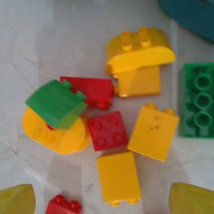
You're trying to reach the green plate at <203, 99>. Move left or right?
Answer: I'd say right.
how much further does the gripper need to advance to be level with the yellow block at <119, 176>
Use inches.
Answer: 2.2 inches or so.
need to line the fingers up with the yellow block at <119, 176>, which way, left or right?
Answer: The yellow block at <119, 176>? right.
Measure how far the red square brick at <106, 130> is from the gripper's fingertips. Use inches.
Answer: Estimated at 3.6 inches.
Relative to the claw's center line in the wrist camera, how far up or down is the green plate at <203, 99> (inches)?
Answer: 0.6 inches up.
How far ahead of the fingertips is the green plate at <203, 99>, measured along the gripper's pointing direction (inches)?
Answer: Estimated 3.5 inches.
